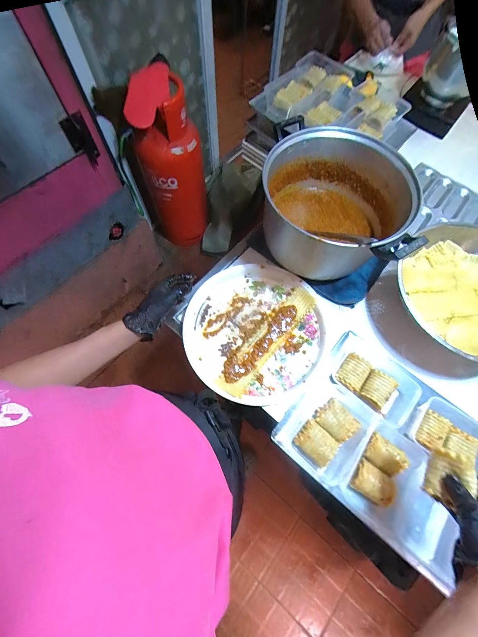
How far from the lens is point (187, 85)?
122.4 cm

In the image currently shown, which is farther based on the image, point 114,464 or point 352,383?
point 352,383

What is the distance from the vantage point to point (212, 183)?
1.83m

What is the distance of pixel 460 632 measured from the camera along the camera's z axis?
0.27 metres

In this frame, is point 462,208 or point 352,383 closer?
point 352,383

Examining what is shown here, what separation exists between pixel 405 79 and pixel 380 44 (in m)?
0.20

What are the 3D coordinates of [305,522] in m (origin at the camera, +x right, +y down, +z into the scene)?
(0.310, 0.947, 1.210)

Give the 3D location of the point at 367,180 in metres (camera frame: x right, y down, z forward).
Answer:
(0.337, -0.359, 0.683)

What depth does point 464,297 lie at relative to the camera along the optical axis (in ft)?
2.09

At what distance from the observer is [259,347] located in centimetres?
63.6

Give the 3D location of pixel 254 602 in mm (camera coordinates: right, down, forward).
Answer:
(68, 1221, 1123)

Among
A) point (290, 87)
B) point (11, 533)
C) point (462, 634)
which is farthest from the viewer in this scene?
point (290, 87)

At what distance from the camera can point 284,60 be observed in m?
1.74

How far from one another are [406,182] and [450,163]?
617 millimetres

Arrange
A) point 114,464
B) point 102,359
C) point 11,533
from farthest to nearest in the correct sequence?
point 102,359 → point 114,464 → point 11,533

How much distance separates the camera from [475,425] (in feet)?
1.91

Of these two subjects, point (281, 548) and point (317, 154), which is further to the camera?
point (281, 548)

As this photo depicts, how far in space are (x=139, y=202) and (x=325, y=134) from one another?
1.29 metres

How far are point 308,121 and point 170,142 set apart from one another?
0.72m

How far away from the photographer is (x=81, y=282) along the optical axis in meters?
1.32

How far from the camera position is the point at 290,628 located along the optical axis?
109.9cm

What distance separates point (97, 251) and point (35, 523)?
4.340 feet

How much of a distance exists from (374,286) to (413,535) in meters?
0.55
